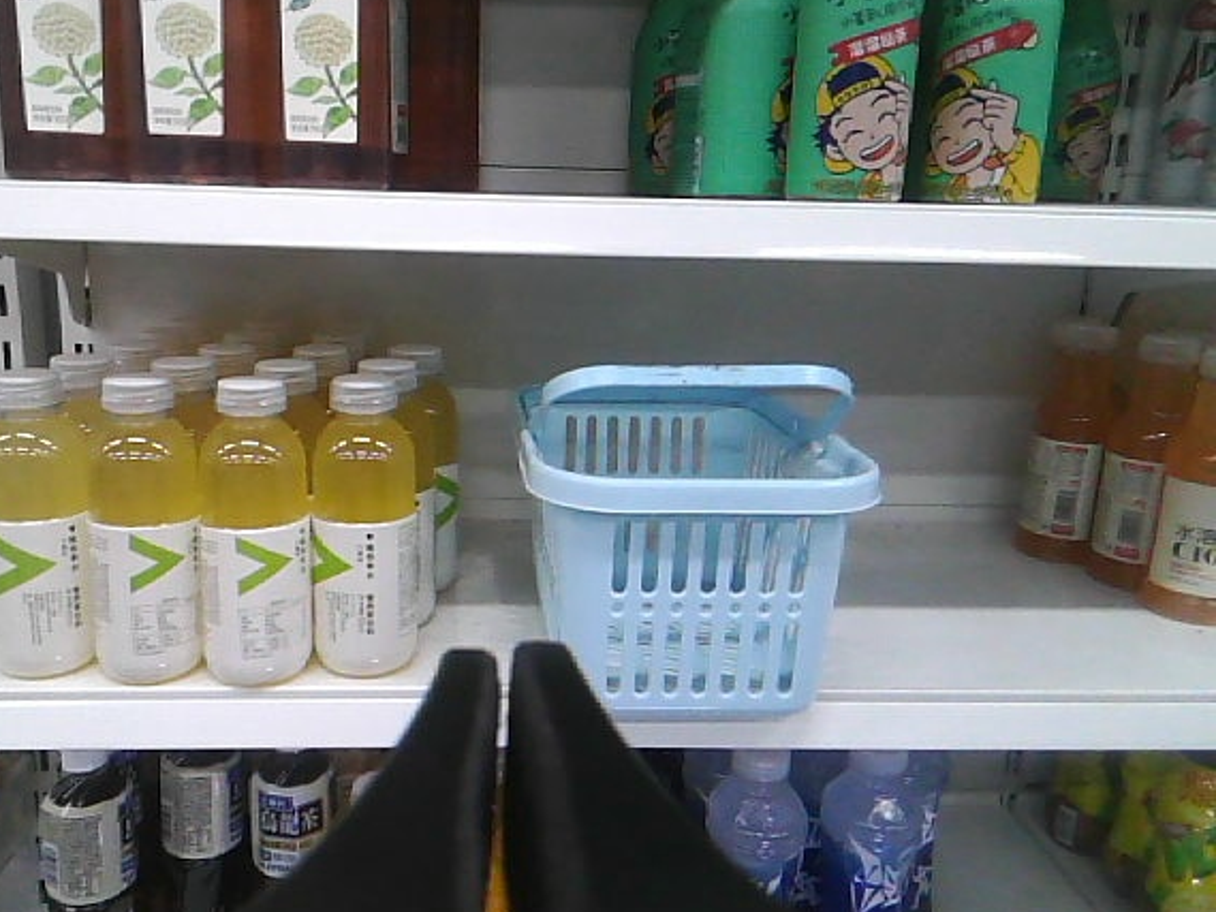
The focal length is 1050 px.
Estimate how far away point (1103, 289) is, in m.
0.947
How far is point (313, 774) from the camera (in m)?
0.772
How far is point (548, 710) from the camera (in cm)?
9.8
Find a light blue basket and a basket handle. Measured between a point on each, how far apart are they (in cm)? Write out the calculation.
Light blue basket: pixel (695, 496), depth: about 55.1 cm
Basket handle: pixel (710, 381), depth: about 56.5 cm
Offset across the image: about 6.2 cm
Depth offset = 56.5 - 55.1 = 1.4 cm
Distance = sqrt(offset across the image^2 + depth offset^2) = sqrt(6.2^2 + 1.4^2) = 6.4 cm
